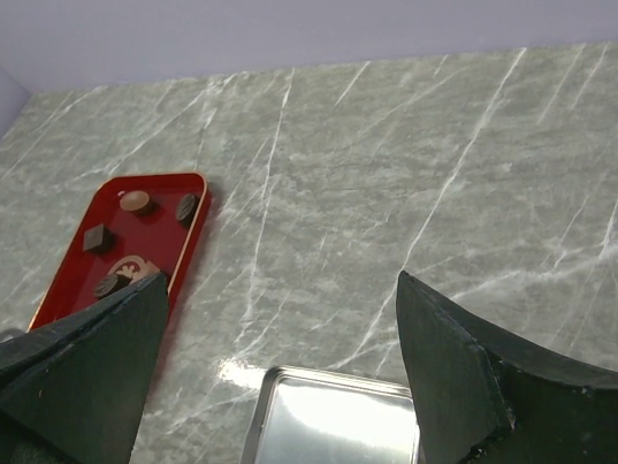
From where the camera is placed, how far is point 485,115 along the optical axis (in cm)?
39.3

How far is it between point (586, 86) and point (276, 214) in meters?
0.28

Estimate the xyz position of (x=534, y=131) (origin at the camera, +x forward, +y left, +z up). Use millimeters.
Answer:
(368, -182, 81)

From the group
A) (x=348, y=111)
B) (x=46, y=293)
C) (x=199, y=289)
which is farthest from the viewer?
(x=46, y=293)

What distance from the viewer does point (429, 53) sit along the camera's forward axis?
452 mm

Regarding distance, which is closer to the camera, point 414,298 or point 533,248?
point 414,298

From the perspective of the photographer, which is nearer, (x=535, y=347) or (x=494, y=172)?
(x=535, y=347)

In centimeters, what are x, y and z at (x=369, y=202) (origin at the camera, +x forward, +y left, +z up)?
(39.5, -5.3, 2.6)

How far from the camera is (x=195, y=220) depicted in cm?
43.6

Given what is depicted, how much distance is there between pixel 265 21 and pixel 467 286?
351 mm

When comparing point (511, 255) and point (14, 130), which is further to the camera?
point (14, 130)

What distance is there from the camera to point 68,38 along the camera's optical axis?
0.62m

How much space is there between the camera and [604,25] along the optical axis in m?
0.38

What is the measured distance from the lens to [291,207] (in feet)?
1.39

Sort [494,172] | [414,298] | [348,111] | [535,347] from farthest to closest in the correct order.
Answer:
[348,111] > [494,172] > [414,298] > [535,347]

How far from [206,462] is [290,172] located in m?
0.26

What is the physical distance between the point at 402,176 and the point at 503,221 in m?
0.09

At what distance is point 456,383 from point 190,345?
1.103 ft

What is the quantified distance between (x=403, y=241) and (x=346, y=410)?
0.445 ft

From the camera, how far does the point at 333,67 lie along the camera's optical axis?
19.69 inches

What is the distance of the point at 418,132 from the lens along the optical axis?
41.1cm

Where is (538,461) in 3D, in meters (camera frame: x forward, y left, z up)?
(0.063, -0.032, -0.032)

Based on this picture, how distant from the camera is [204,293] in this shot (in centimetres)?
41.5
